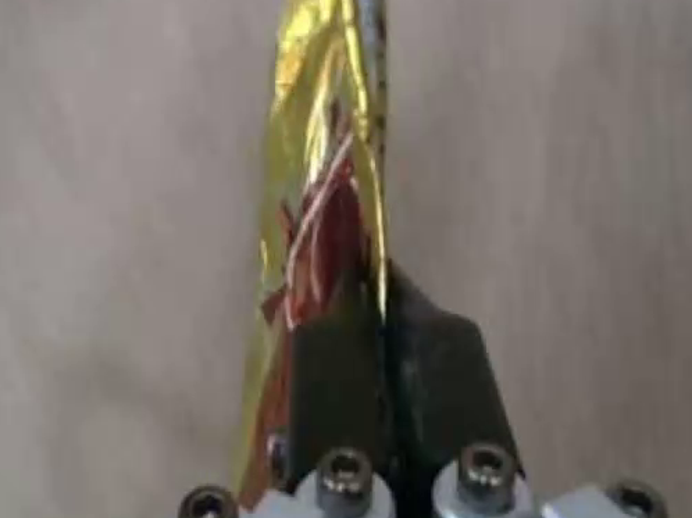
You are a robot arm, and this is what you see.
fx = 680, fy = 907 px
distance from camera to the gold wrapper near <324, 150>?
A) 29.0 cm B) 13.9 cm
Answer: B
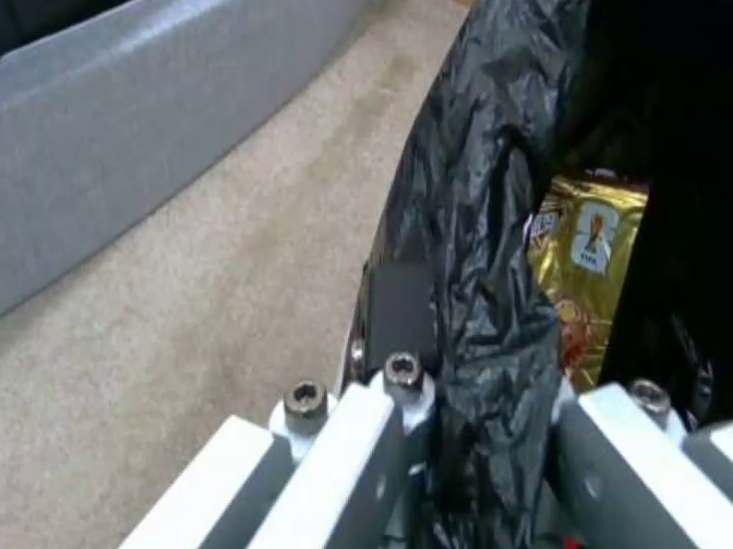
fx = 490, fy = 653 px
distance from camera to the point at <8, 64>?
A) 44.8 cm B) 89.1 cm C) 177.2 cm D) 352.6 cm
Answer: A
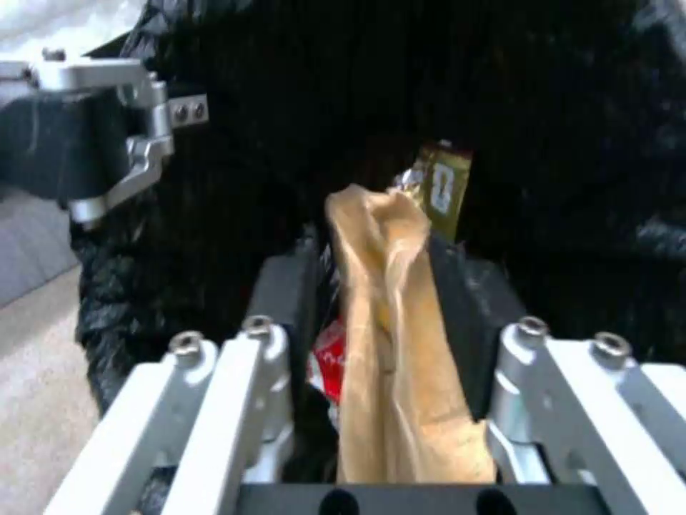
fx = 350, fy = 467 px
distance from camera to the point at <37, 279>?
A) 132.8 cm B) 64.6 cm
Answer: B
